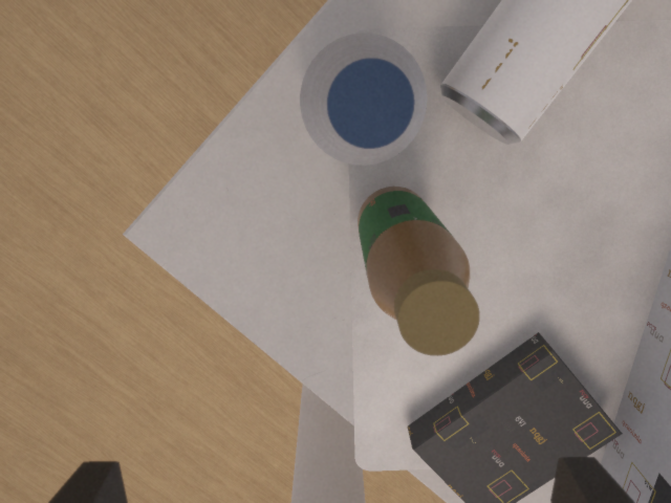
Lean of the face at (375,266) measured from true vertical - 16 degrees
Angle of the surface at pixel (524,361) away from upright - 0 degrees
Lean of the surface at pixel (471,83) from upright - 47 degrees
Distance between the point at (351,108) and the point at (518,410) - 9.9 inches
